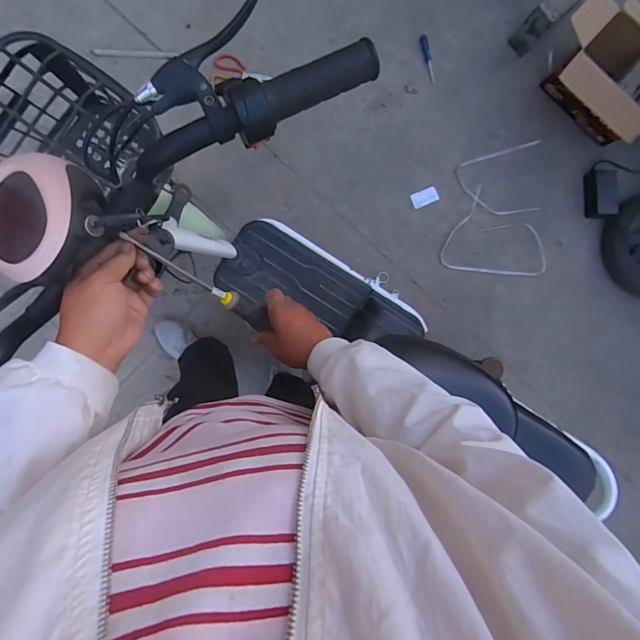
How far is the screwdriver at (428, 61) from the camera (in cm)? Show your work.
Opposite edges: (422, 34), (432, 83)
Real size parallel to the image plane: about 17.5 cm
Size in pixels = sqrt((432 - 422)^2 + (83 - 34)^2) = 50 px
Focal length: about 400 px
Distance = focal length * real size / size in pixels = 400 * 17.5 / 50 = 140.0 cm
